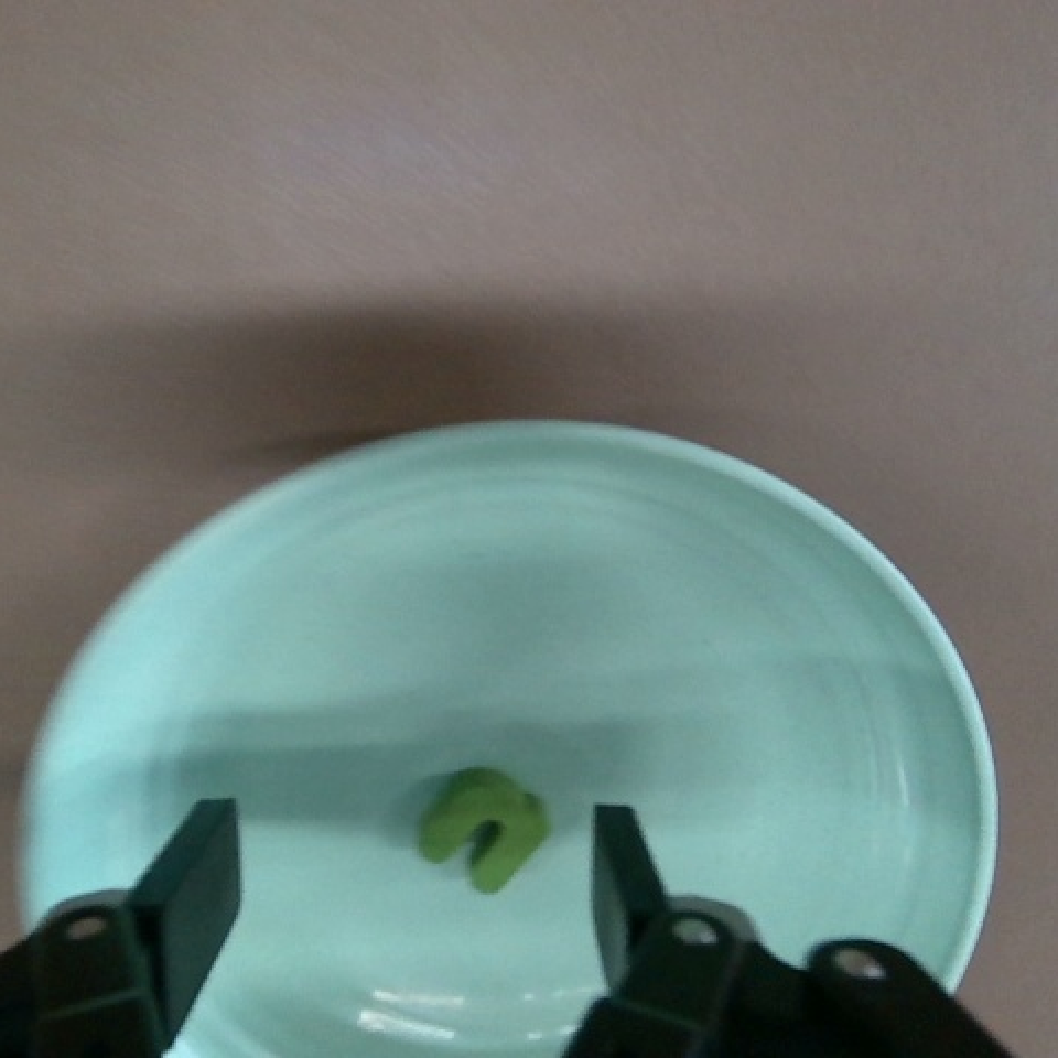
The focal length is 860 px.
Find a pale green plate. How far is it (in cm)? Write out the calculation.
Location: (591, 611)
Endpoints: (42, 739), (986, 739)
Apparent size = 986 - 42 = 944 px
True size ≈ 18.5 cm
Distance from the camera = focal length × true size / apparent size = 860 × 18.5 / 944 = 16.9 cm
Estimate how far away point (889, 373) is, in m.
0.175
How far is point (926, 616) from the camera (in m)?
0.162
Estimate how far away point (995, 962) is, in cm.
21.4
